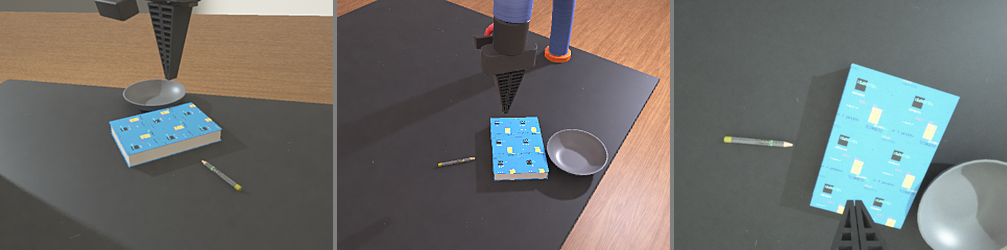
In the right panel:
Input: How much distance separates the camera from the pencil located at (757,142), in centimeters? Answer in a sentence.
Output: Seen from the camera, the pencil located at (757,142) lies at a depth of 25.9 cm.
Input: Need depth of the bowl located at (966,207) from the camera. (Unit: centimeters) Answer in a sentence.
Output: The distance from the camera to the bowl located at (966,207) comes out to 28.6 cm.
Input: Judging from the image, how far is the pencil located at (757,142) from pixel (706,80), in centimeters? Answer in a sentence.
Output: The pencil located at (757,142) and pixel (706,80) sit about 9.7 cm from each other.
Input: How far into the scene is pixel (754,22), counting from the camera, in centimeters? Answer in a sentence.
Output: From where the picture was taken, pixel (754,22) is about 23.0 cm away.
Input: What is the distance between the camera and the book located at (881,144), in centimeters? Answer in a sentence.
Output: The camera depth at the book located at (881,144) is 23.9 cm.
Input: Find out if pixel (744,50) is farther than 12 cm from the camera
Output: Yes
